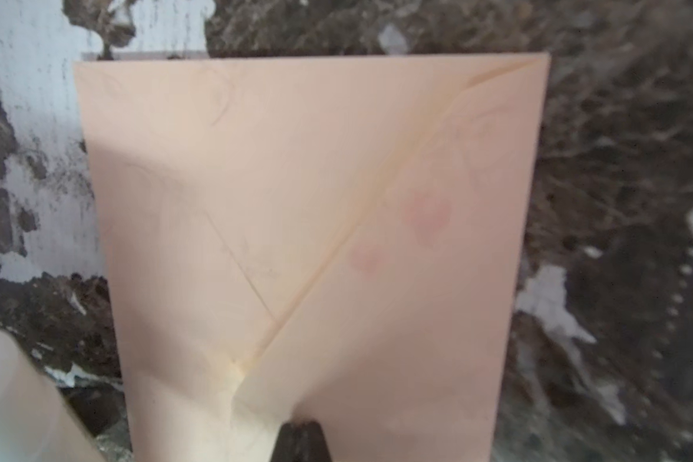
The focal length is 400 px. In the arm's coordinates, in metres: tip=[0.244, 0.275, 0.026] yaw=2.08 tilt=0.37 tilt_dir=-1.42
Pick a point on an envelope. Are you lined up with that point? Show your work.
Envelope: at (310, 191)
Where the gripper would land: (309, 371)
Gap right in the picture ≈ -0.001 m
Gap up in the picture ≈ 0.046 m
Picture right, in the arm's axes = (cos(yaw), sin(yaw)) = (cos(2.08), sin(2.08)) = (-0.487, 0.873)
Picture up, in the arm's axes = (-sin(yaw), cos(yaw)) = (-0.873, -0.487)
Move = gap right · picture right + gap up · picture up = -0.001 · (-0.487, 0.873) + 0.046 · (-0.873, -0.487) = (-0.040, -0.023) m
Target = tip + move = (0.244, 0.275) + (-0.040, -0.023) = (0.204, 0.252) m
Length of the move = √((-0.040)² + (-0.023)²) = 0.046 m
Lined up (within 0.02 m)? 0.046 ≥ 0.02, so no
